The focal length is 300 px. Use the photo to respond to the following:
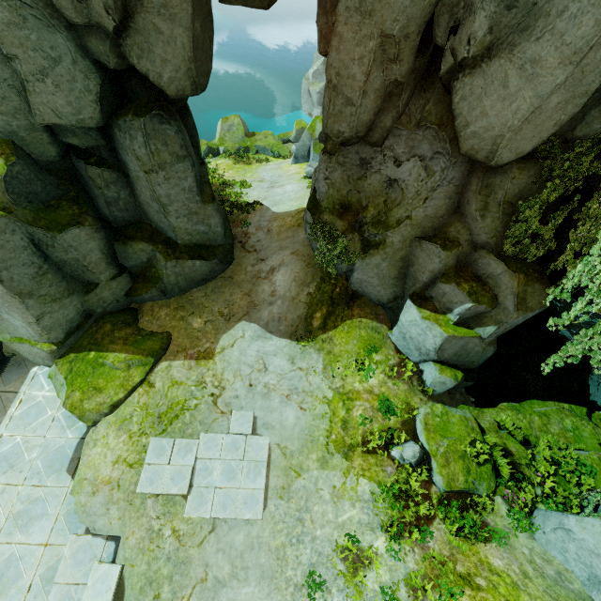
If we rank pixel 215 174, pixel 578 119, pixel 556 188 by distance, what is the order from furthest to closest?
pixel 215 174 > pixel 556 188 > pixel 578 119

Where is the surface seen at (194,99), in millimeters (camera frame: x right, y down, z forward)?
(-23730, -45246, 67500)

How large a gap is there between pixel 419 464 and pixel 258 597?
5.94 metres

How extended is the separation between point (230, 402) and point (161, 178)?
8.64 meters

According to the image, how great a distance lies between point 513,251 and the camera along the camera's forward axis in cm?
902

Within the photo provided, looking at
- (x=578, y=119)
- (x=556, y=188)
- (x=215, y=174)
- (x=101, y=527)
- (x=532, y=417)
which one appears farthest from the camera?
(x=215, y=174)

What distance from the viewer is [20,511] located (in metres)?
9.55

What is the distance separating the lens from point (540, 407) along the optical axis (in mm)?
12008

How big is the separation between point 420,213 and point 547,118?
3.61 m

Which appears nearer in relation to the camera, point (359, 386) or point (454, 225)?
point (454, 225)

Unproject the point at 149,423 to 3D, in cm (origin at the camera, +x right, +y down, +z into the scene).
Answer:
(-535, 438, 1066)

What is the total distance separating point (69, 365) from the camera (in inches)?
455

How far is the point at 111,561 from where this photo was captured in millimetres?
8953

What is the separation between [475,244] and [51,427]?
15.9 metres

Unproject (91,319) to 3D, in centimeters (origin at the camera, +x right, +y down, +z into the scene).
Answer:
(-870, 80, 1252)

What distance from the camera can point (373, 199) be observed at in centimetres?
1042

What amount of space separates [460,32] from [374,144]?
3357mm

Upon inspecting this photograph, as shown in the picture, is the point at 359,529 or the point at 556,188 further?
the point at 359,529

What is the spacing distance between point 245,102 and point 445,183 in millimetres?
69621

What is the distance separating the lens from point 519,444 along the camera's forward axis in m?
10.5

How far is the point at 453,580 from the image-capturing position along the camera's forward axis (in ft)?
25.8

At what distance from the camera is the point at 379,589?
8.28 metres
